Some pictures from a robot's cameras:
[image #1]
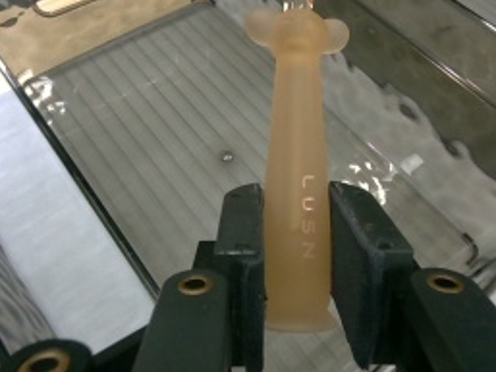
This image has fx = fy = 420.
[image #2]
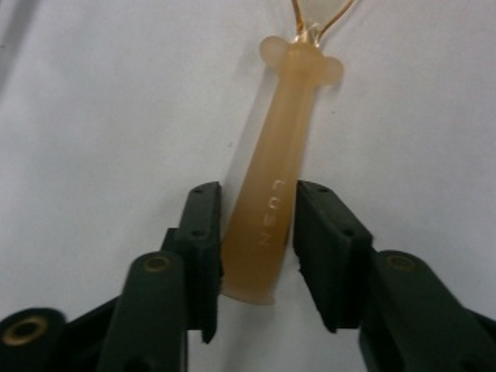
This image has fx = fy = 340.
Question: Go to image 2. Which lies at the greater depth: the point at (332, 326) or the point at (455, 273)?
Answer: The point at (455, 273)

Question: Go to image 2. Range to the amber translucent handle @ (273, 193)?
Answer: 9.1 cm

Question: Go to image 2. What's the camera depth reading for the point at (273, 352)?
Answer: 10.9 cm

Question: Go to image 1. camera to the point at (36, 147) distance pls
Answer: 24.0 cm

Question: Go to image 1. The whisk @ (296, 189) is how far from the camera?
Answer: 9.0 cm

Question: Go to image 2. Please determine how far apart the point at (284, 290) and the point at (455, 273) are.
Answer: 5.5 cm

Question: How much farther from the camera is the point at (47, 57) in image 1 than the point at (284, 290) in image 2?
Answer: 15.5 cm

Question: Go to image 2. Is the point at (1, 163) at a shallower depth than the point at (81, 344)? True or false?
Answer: False

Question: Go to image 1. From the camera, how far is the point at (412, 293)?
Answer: 6.7 cm

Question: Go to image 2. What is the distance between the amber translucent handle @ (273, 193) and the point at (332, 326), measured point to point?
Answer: 3.5 cm

